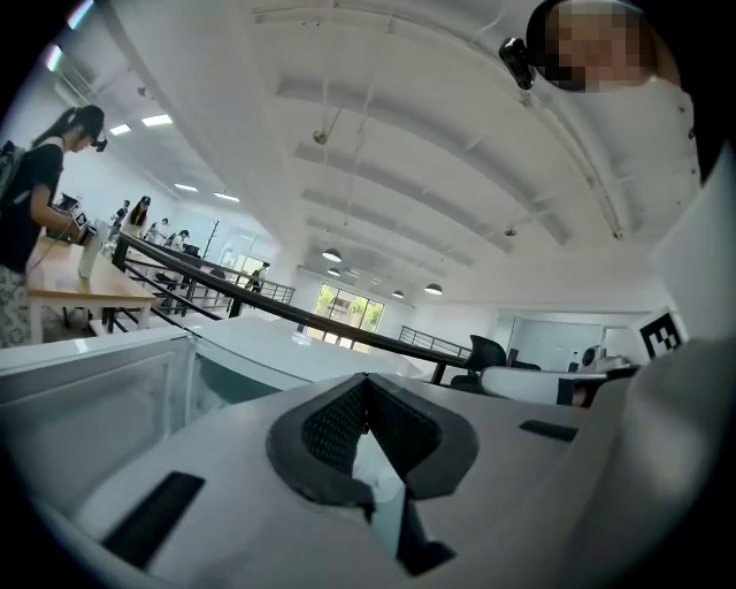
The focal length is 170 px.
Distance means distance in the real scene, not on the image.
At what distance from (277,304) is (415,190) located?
11.608ft

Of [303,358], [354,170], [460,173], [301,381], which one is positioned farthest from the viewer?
[354,170]

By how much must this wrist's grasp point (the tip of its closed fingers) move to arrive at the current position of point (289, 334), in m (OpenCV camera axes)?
(-0.207, 0.051, 0.303)

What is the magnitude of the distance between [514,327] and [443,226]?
417.0 cm

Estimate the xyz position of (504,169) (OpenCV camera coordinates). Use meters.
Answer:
(2.097, -1.899, 1.915)

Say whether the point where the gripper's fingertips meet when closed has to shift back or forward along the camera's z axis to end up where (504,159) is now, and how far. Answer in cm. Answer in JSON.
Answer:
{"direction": "forward", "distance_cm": 168.5}

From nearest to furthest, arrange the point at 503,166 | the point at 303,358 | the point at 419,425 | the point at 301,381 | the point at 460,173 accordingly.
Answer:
the point at 419,425, the point at 301,381, the point at 303,358, the point at 503,166, the point at 460,173

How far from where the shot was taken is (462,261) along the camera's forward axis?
4742mm

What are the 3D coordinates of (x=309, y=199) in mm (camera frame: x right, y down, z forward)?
(-1599, -2598, 4349)

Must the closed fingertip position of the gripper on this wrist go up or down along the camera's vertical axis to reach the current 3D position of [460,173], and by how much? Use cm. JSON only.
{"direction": "up", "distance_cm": 208.8}

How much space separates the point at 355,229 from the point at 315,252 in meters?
1.803

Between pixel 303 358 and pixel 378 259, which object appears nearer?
pixel 303 358

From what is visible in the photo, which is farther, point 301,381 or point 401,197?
point 401,197

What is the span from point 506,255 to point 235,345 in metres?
5.448

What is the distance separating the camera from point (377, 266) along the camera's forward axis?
20.146ft

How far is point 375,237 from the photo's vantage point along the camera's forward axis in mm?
5309

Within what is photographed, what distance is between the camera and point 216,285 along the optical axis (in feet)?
2.572

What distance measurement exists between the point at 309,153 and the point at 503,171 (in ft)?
11.768

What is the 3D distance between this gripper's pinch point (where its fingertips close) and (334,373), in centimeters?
20.1

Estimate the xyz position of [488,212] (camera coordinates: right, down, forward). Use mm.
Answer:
(2442, -1643, 2923)

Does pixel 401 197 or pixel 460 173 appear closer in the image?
pixel 460 173

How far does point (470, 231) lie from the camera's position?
12.152ft

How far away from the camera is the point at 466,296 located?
18.259 feet

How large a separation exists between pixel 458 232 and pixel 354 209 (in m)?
2.774

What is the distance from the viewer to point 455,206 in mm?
3206

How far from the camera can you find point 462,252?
4.568 meters

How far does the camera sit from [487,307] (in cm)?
518.7
